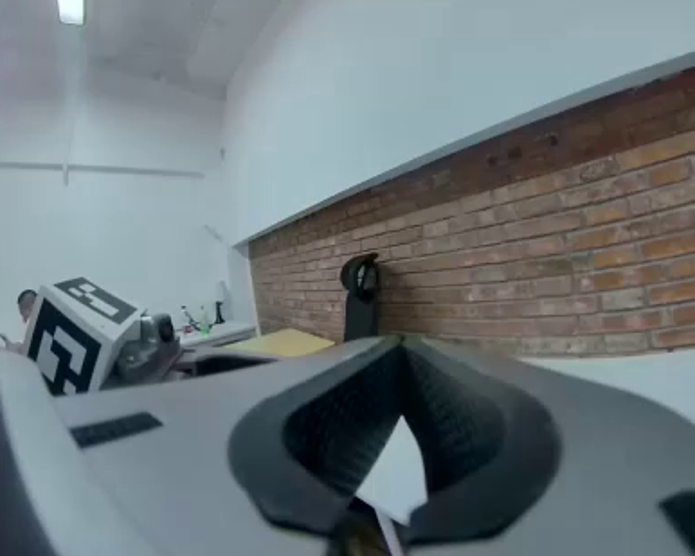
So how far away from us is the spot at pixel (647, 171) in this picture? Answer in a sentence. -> From where the picture was taken, the spot at pixel (647, 171) is about 36 centimeters away.
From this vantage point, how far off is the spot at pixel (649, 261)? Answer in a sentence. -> Looking through the camera, the spot at pixel (649, 261) is about 40 centimeters away.
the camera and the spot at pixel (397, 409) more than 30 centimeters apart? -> no
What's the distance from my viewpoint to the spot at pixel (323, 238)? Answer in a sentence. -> Along the camera's viewing axis, the spot at pixel (323, 238) is 146 centimeters out.
